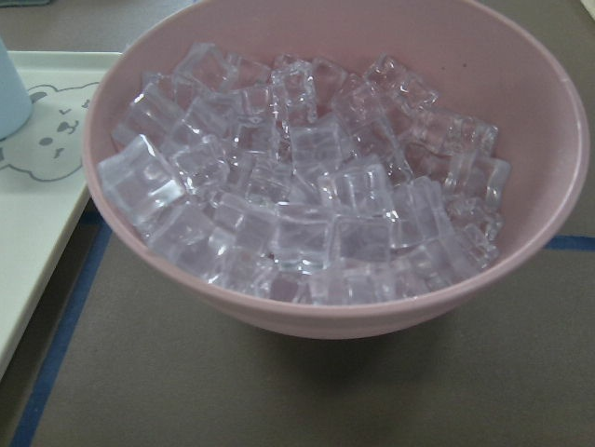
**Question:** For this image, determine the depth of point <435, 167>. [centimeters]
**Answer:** 22.4 centimeters from the camera.

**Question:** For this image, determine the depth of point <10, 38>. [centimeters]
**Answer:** 39.6 centimeters from the camera.

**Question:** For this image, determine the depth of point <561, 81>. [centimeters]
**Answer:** 18.0 centimeters from the camera.

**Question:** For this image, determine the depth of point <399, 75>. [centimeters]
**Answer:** 24.6 centimeters from the camera.

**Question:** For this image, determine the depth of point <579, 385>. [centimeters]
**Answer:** 19.9 centimeters from the camera.

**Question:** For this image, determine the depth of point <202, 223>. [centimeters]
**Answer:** 15.9 centimeters from the camera.

